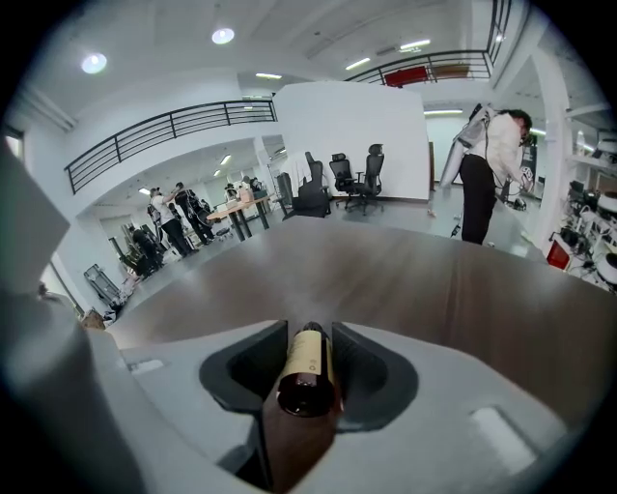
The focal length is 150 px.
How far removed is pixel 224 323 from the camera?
15.8 centimetres

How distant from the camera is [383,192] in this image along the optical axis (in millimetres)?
2797

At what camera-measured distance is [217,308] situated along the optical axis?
0.603ft

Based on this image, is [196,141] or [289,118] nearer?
[196,141]

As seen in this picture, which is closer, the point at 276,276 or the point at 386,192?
the point at 276,276

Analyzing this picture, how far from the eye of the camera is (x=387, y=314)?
4.96 inches

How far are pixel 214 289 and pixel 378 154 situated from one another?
2548 millimetres

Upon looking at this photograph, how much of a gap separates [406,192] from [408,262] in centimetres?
310.2

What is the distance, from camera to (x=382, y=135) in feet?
7.20

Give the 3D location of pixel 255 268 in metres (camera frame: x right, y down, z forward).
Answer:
(-0.099, 0.039, 0.261)

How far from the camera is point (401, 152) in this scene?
2149mm

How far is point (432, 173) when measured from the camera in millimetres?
2798

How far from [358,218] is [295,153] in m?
2.89

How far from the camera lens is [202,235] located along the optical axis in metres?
3.07

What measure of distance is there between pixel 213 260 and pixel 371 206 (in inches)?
115.17

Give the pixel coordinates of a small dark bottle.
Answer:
(306,375)

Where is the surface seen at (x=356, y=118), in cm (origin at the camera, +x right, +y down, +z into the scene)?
(96.0, -258.9, 229.4)
